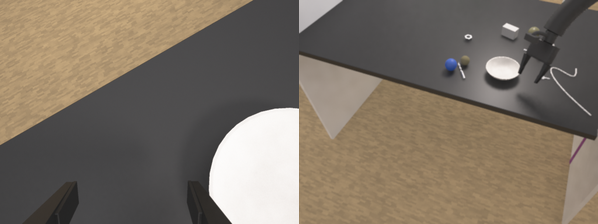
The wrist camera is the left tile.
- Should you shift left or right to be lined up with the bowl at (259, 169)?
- The bowl at (259, 169)? right.
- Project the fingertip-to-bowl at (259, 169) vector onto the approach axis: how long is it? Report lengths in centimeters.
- Estimated 5.2 centimetres.
